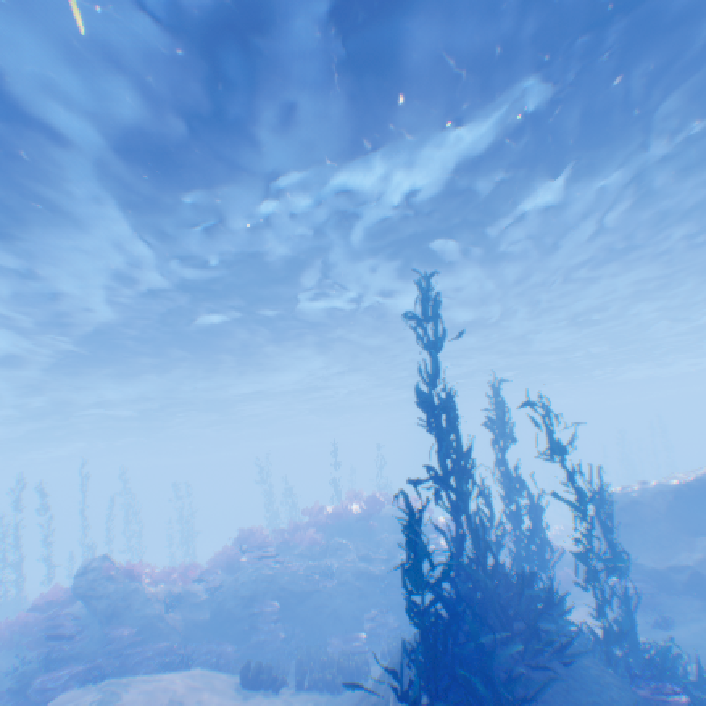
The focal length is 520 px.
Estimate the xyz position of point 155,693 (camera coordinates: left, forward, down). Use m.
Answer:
(3.99, 9.98, 6.89)

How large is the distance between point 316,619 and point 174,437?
43.8m

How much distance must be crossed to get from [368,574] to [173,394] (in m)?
22.2

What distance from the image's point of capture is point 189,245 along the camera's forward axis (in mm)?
15896

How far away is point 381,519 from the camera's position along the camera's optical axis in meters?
21.5

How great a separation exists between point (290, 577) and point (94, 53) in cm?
1554

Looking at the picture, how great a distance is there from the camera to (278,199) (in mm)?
14139

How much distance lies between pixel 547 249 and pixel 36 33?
17.1 m

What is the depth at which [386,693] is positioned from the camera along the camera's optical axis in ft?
25.7

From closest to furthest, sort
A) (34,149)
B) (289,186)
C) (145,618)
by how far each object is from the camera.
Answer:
(34,149), (289,186), (145,618)

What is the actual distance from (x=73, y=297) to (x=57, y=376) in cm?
1151

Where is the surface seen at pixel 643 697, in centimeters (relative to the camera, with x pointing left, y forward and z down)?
(-512, 902, 609)

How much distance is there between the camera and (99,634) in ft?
49.8

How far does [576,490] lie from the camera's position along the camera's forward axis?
32.9 feet

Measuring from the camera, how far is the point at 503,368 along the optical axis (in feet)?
139

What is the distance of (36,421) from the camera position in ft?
125

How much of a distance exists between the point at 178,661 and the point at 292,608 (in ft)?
15.2

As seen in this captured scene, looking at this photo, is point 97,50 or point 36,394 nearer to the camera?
point 97,50

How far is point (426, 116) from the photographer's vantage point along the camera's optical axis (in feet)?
38.9

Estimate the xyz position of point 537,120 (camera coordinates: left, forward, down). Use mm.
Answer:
(-4321, 12544, -5447)

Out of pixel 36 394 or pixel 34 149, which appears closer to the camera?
pixel 34 149

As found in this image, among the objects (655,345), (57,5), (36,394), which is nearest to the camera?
(57,5)

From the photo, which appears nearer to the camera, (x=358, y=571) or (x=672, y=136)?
(x=672, y=136)
